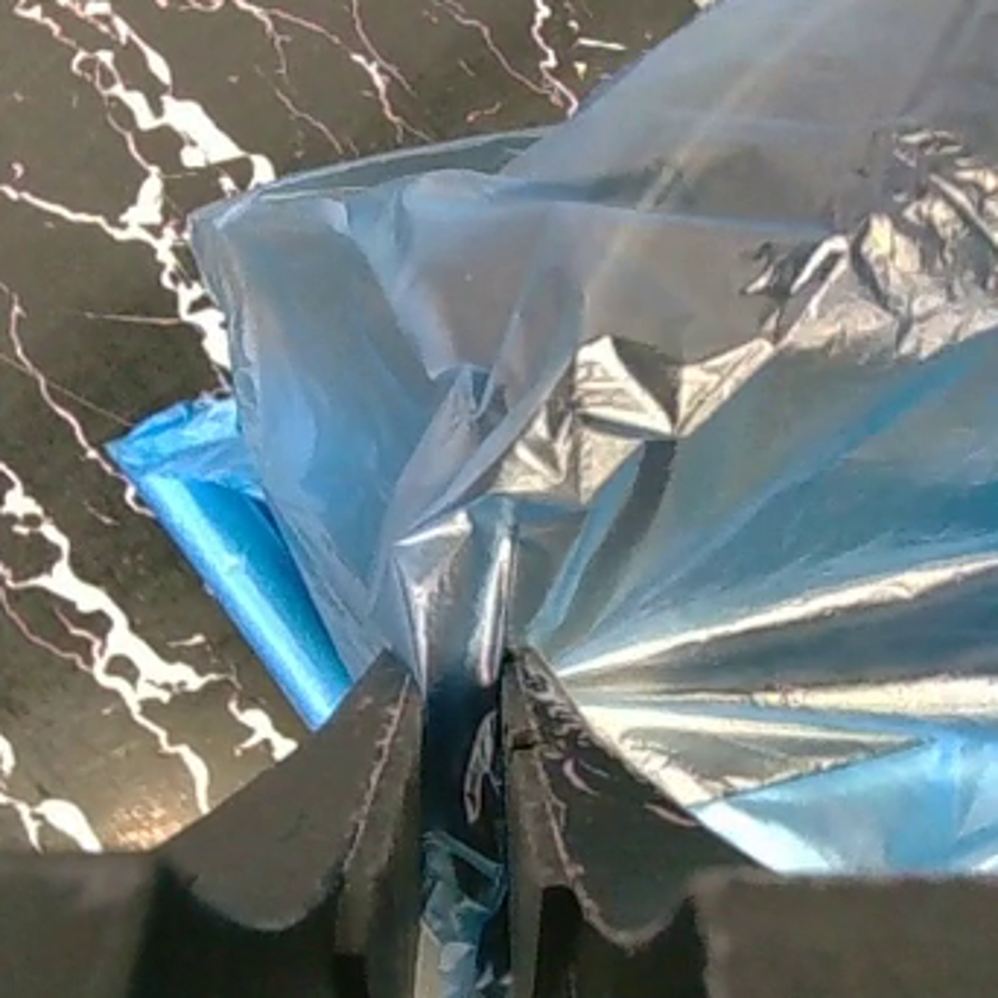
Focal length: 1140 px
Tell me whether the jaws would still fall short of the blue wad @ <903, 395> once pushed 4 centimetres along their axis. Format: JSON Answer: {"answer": false}
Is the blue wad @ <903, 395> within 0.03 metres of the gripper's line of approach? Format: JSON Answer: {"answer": false}
